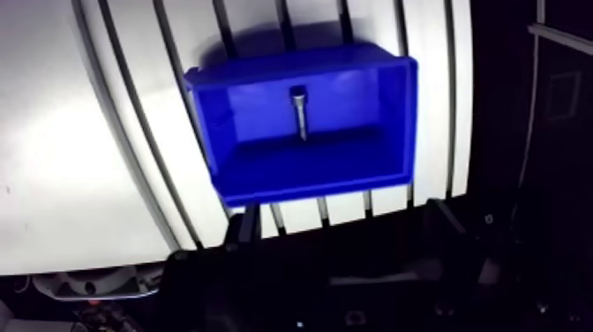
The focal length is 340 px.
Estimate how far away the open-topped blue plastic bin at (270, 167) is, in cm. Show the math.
Physical span ~ 17.0 cm
Edge pixels: (203, 137), (416, 109)
Span in the image = sqrt((416 - 203)**2 + (137 - 109)**2) = 215 px
Distance from the camera = focal length * physical span / span in the image = 340 * 17.0 / 215 = 26.9 cm
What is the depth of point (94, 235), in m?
0.357
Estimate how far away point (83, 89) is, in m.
0.270
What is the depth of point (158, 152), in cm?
32.7
